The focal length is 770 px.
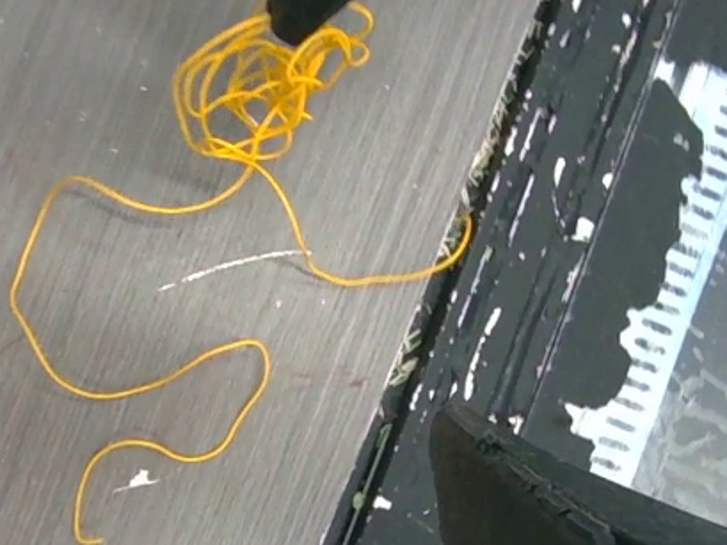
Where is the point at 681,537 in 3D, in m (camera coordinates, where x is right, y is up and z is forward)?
(0.033, -0.028, 0.087)

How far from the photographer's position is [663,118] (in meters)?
0.445

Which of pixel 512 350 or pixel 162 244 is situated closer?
pixel 162 244

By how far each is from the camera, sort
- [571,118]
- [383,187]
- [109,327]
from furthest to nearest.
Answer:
1. [571,118]
2. [383,187]
3. [109,327]

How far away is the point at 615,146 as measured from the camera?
44.0 centimetres

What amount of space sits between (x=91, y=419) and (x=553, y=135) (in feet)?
0.927

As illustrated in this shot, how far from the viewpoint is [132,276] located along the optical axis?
1.231 ft

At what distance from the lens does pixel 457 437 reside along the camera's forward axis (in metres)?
0.136

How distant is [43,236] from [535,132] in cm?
26.2

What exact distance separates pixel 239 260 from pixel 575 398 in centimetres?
19.1

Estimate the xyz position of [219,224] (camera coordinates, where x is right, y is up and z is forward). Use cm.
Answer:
(-7.4, 2.4, 38.8)

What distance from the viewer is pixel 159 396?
37.5 centimetres

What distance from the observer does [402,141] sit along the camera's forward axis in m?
0.414

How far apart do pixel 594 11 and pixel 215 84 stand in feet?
0.674

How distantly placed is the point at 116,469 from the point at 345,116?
0.708 feet

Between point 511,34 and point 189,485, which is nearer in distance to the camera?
point 189,485

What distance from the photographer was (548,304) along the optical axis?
427 millimetres

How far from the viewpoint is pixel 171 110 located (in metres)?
0.384

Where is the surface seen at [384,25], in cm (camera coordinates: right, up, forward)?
(0.9, 12.7, 41.4)

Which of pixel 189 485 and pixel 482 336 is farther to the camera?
pixel 482 336

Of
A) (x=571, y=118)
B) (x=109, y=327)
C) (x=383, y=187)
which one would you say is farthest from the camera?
(x=571, y=118)

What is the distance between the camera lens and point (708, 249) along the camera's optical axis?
44.9 centimetres
